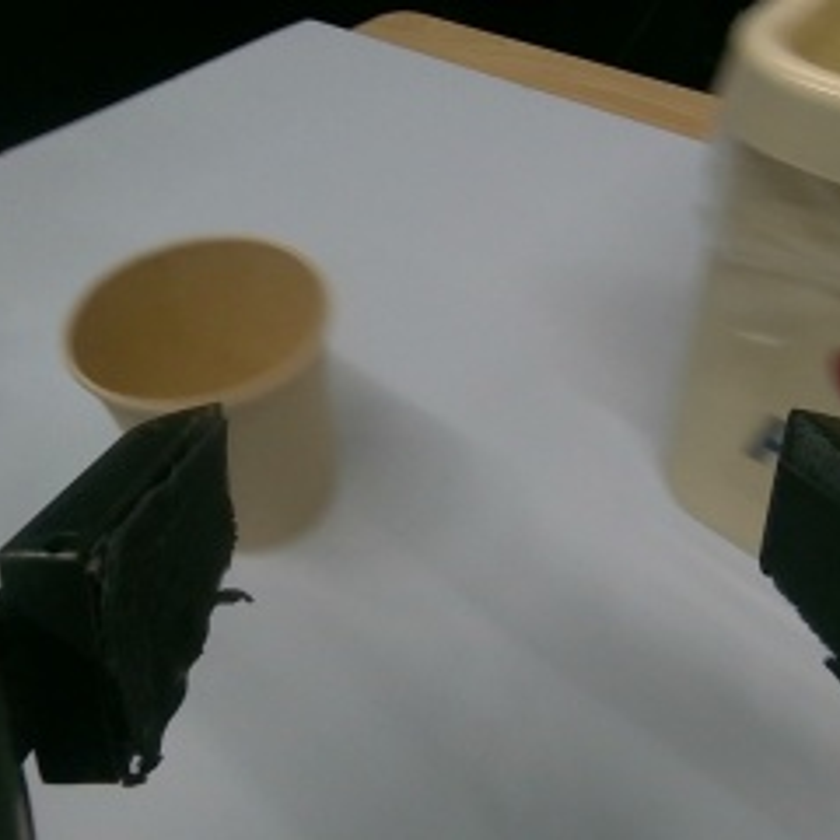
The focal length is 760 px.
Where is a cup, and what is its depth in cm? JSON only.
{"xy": [197, 323], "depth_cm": 24.2}
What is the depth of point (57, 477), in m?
0.279
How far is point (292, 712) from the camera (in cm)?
21.7
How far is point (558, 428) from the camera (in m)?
0.281
